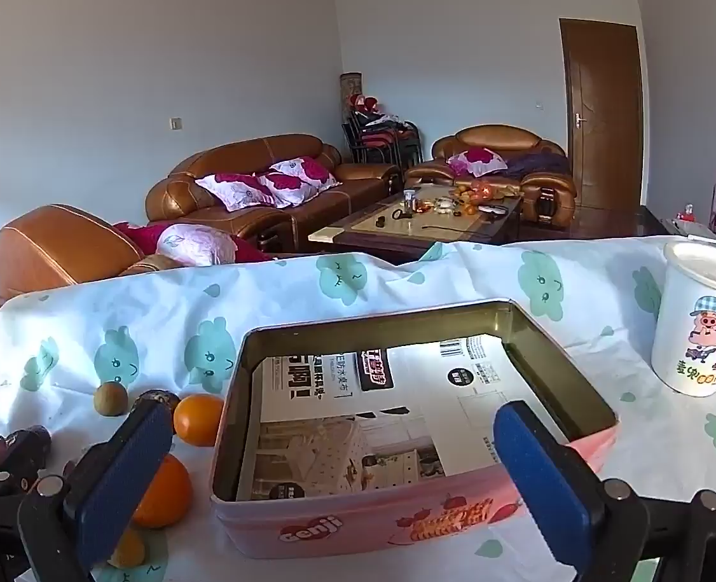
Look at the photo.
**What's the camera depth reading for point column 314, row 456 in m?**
0.22

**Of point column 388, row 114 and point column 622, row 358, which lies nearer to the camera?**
point column 622, row 358

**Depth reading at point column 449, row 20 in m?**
3.55

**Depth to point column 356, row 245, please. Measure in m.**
1.64

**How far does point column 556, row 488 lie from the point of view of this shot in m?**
0.07

